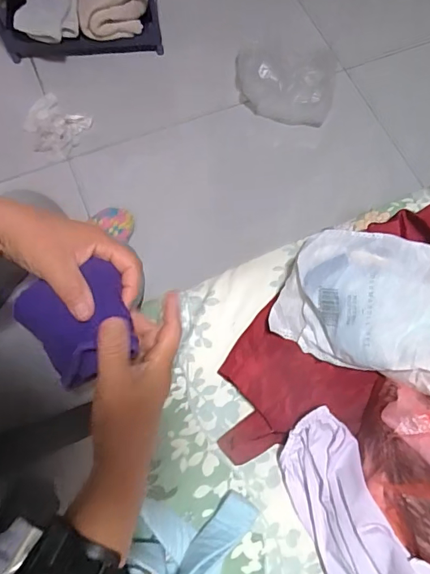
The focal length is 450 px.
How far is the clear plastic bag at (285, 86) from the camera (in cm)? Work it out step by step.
Endpoints: (235, 81), (336, 81)
Real size ≈ 26.2 cm
Size in pixels = 336 - 235 = 101 px
Distance = focal length · real size / size in pixels = 450 · 26.2 / 101 = 116.7 cm
